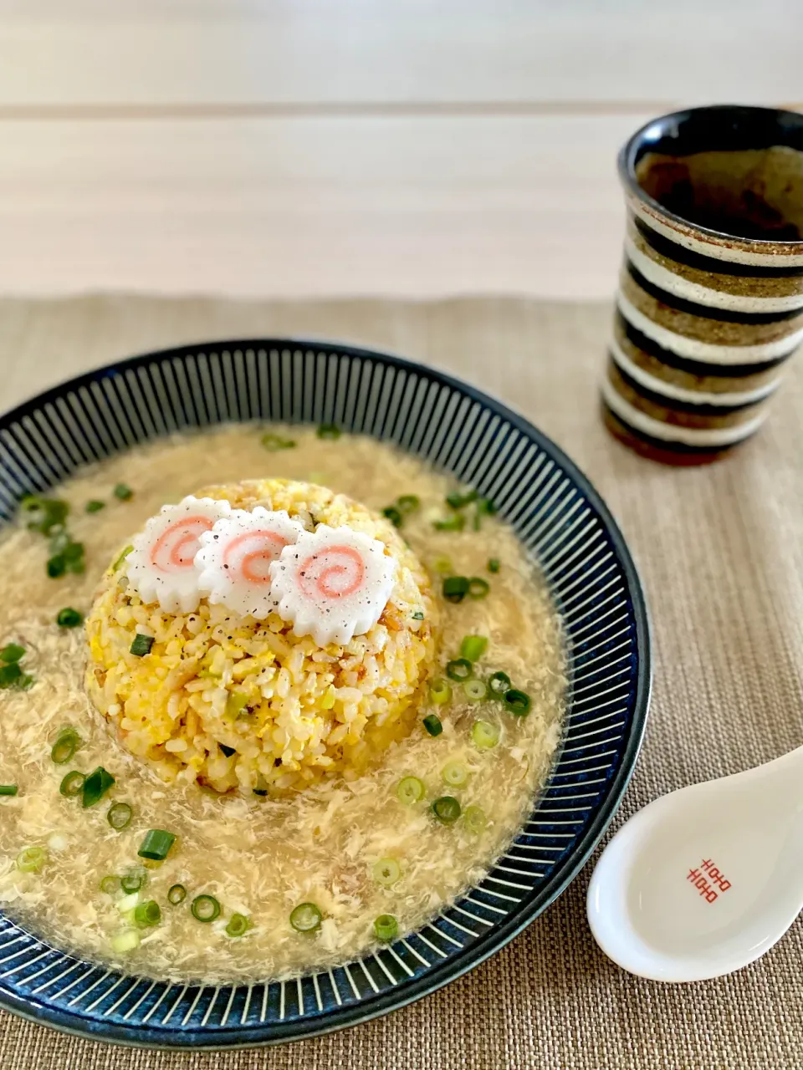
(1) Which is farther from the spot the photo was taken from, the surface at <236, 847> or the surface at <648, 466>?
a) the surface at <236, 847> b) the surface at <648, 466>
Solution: b) the surface at <648, 466>
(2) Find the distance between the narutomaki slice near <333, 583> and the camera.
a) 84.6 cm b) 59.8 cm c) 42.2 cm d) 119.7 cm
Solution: c) 42.2 cm
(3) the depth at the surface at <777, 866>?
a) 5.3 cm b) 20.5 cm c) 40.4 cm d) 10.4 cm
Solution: c) 40.4 cm
